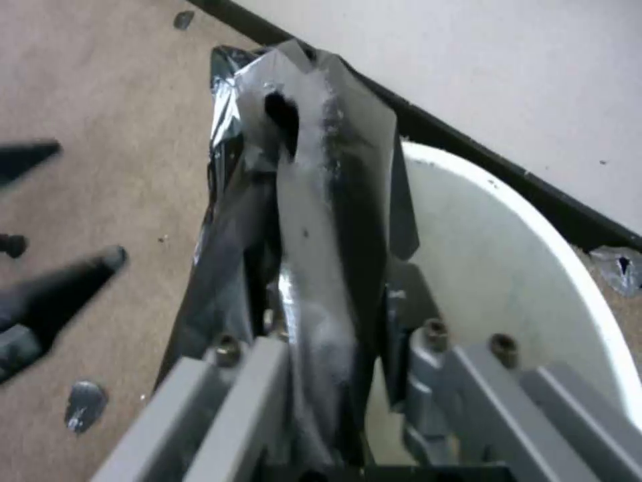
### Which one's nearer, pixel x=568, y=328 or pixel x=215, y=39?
pixel x=568, y=328

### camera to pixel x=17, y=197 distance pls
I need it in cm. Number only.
71.8

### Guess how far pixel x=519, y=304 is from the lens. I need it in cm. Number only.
24.1

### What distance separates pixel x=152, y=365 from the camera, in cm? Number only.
52.5

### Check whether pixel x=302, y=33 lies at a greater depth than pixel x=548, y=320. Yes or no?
yes

